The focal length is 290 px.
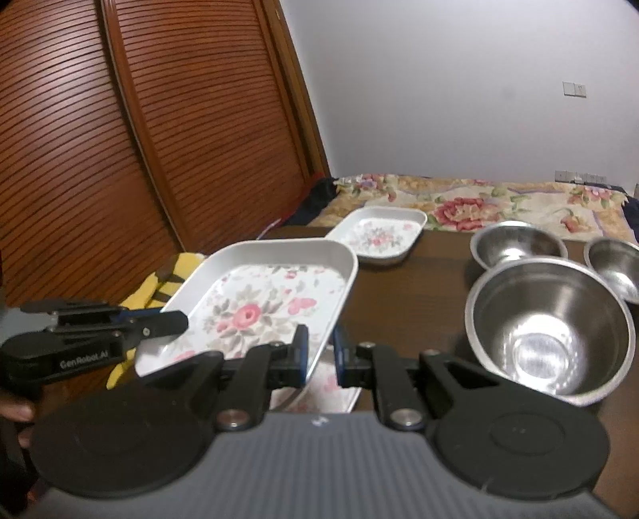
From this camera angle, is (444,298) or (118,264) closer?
(444,298)

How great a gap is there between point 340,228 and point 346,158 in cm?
190.9

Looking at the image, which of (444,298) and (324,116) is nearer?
(444,298)

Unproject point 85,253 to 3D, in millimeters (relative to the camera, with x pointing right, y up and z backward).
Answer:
(-629, 25, -600)

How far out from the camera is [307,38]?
174.5cm

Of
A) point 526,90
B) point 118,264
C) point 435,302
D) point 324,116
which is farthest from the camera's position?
point 324,116

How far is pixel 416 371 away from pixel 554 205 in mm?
1192

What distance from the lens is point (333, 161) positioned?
2308mm

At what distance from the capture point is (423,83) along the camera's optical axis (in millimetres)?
1588

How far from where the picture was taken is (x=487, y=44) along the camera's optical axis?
3.972ft

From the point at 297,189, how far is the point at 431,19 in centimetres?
144.3

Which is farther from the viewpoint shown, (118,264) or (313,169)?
(313,169)

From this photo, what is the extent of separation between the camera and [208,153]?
880 mm

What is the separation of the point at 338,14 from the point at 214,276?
2.197 metres

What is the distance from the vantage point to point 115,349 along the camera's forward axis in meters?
0.141

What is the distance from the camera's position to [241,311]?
0.593 ft

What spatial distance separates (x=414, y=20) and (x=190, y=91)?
60.04 inches

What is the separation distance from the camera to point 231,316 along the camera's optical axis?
0.180 meters

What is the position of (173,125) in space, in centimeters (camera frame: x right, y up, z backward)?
(-45.5, 42.1, -75.1)

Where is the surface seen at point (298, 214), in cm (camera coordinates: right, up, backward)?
(-9.2, 19.4, -117.9)

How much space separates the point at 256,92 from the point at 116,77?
57.4cm

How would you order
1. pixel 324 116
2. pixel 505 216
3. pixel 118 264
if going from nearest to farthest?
1. pixel 118 264
2. pixel 505 216
3. pixel 324 116

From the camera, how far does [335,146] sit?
2.216 meters
